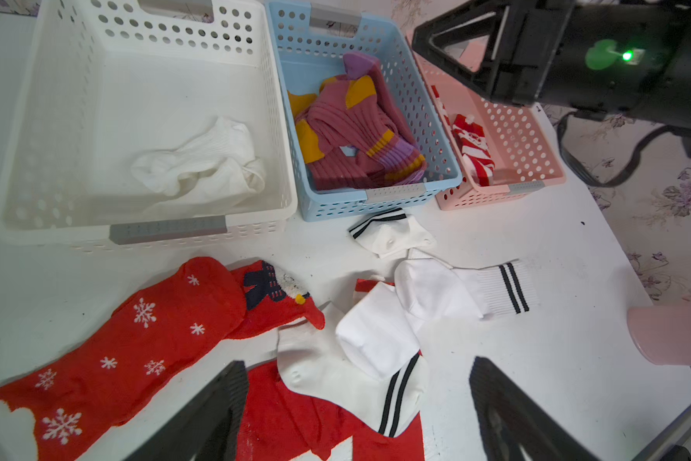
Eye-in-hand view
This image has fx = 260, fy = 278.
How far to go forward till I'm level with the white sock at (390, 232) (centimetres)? 23.6
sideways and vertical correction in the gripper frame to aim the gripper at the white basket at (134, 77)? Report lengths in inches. 11.5 left, 3.8 up
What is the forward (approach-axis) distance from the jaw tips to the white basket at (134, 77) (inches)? 12.5
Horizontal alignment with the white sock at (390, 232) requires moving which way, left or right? right
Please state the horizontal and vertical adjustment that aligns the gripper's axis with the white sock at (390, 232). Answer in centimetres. 3.8 right, 7.3 down
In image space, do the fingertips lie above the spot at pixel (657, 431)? yes
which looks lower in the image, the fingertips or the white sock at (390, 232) the fingertips
